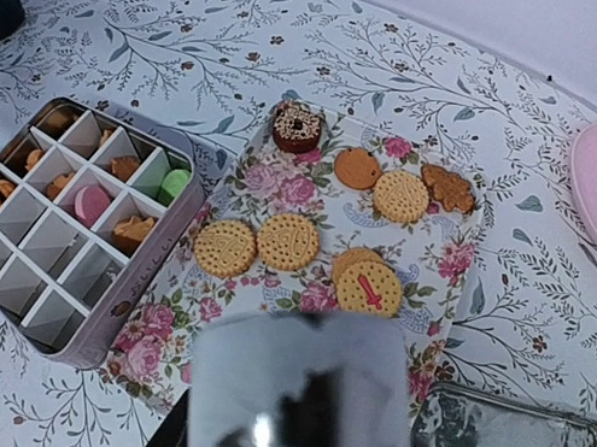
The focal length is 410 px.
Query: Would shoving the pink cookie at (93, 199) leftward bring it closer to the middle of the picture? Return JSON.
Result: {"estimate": "no"}
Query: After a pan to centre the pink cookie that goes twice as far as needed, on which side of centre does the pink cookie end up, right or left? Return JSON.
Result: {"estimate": "right"}
